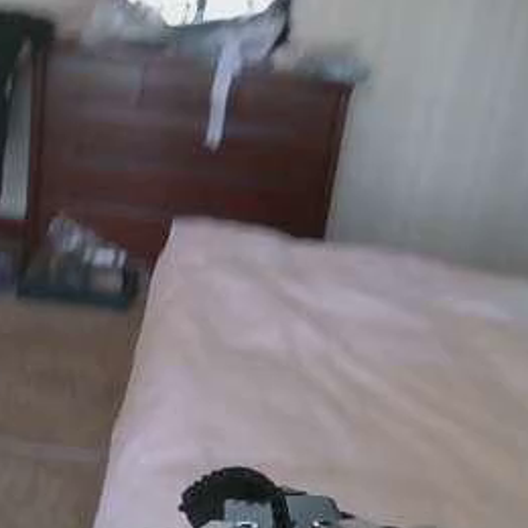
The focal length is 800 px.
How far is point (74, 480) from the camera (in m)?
1.87
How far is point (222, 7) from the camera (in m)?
3.24
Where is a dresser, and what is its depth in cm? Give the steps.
Pixel: (124, 163)
Opposite edges: (35, 137), (332, 183)
Span in the image = √((332 - 35)² + (183 - 137)²) = 301 px
Physical span ≈ 113.5 cm
Distance = focal length · physical span / span in the image = 800 · 113.5 / 301 = 301.7 cm
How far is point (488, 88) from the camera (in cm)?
342.2
